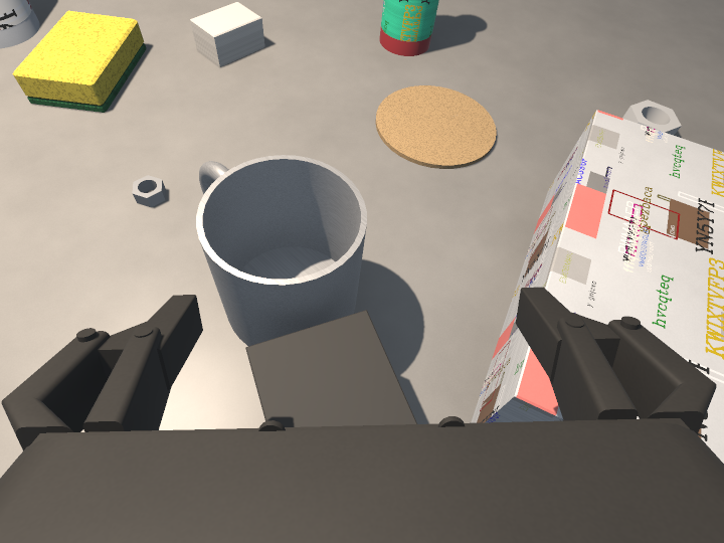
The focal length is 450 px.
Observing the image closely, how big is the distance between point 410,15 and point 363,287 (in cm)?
27.7

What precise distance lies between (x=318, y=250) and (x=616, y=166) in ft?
0.625

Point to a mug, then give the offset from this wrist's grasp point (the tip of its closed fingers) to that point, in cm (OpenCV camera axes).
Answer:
[282,241], offset (-5.2, -3.2, 15.2)

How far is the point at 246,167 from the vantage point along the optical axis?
0.236 m

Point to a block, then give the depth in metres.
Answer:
(329, 377), 0.200 metres

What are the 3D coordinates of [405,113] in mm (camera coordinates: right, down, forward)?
(38, -138, 394)

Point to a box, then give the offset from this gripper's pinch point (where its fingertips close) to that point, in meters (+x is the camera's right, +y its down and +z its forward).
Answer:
(622,260), offset (0.132, -0.018, 0.080)

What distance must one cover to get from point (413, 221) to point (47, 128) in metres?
0.296

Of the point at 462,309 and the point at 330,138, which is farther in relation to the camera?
the point at 330,138

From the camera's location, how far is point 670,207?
25.2 cm

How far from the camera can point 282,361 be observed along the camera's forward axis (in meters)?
0.202

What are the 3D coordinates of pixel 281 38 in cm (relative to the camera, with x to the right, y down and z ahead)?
(-8.1, -23.2, 45.0)

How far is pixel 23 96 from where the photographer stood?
37.3 cm

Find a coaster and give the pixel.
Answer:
[435,127]

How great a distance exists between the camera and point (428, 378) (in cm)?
26.6

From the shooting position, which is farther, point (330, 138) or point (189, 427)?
point (330, 138)

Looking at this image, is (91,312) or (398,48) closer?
(91,312)

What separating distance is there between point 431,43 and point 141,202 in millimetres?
330

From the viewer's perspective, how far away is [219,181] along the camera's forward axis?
0.748ft

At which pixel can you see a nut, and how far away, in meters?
(147, 186), 0.325 meters

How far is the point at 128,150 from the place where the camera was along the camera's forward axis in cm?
34.9

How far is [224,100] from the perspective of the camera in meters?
0.391

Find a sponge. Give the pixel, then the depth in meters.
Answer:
(81, 61), 0.360 meters
